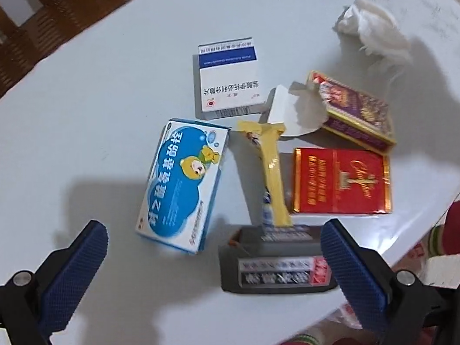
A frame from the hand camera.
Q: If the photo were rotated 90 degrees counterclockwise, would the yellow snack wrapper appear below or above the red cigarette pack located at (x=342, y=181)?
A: Below.
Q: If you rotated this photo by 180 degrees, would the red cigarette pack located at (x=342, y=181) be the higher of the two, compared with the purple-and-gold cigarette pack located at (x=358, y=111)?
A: Yes.
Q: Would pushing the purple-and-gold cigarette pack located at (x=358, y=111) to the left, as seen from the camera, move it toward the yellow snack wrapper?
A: Yes.
